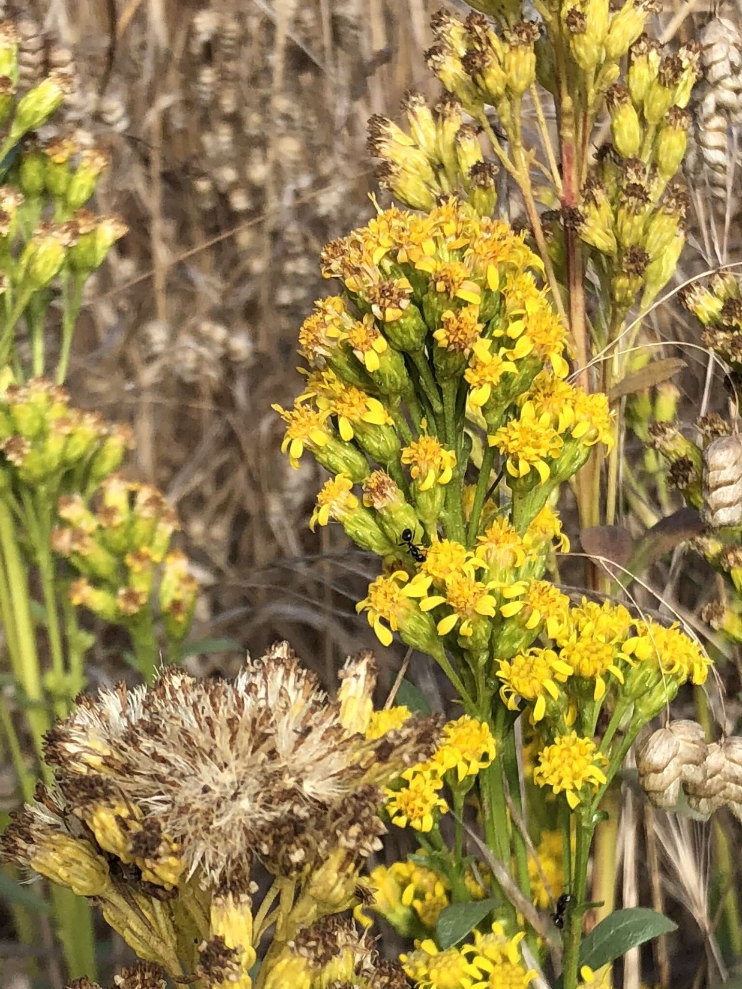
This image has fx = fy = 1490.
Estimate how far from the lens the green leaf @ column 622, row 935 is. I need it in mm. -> 169 mm
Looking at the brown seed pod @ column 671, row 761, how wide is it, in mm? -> 10 mm
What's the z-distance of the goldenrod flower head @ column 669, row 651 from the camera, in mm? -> 171 mm
